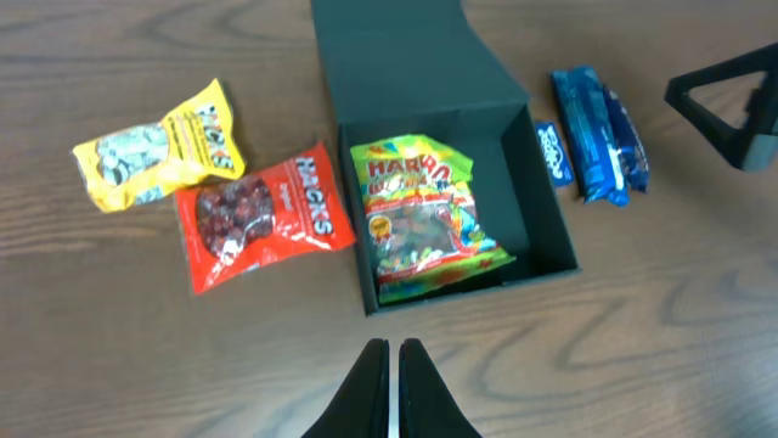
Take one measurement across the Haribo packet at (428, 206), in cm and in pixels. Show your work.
Real size ≈ 16.1 cm
Edge pixels: (412, 135), (447, 283)
Size in the image = √((447 - 412)² + (283 - 135)²) = 152 px
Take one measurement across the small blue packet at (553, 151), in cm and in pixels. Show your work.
Real size ≈ 8.0 cm
Edge pixels: (544, 122), (565, 185)
Size in the image = √((565 - 544)² + (185 - 122)²) = 66 px
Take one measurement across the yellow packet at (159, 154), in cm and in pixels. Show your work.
Real size ≈ 14.9 cm
Edge pixels: (86, 184), (233, 126)
Size in the image = √((233 - 86)² + (184 - 126)²) = 158 px
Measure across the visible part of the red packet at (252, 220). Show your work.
Real size ≈ 15.5 cm
Edge pixels: (185, 243), (337, 193)
Size in the image = √((337 - 185)² + (243 - 193)²) = 160 px
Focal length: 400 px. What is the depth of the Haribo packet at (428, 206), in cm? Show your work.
Depth = focal length × real size / size in the image = 400 × 16.1 / 152 = 42.4 cm
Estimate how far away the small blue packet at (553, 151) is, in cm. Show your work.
Depth = focal length × real size / size in the image = 400 × 8.0 / 66 = 48.5 cm
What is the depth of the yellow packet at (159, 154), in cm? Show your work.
Depth = focal length × real size / size in the image = 400 × 14.9 / 158 = 37.7 cm
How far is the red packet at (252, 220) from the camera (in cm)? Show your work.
Depth = focal length × real size / size in the image = 400 × 15.5 / 160 = 38.8 cm
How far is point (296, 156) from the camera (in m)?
0.443
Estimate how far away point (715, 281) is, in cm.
46.5
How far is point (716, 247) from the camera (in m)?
0.477
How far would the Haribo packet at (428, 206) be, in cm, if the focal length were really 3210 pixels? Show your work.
Depth = focal length × real size / size in the image = 3210 × 16.1 / 152 = 340.0 cm
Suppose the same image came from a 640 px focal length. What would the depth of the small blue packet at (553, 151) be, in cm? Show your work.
Depth = focal length × real size / size in the image = 640 × 8.0 / 66 = 77.6 cm
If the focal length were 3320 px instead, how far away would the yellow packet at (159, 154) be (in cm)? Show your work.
Depth = focal length × real size / size in the image = 3320 × 14.9 / 158 = 313.1 cm
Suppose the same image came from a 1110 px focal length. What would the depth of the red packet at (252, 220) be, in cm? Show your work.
Depth = focal length × real size / size in the image = 1110 × 15.5 / 160 = 107.5 cm
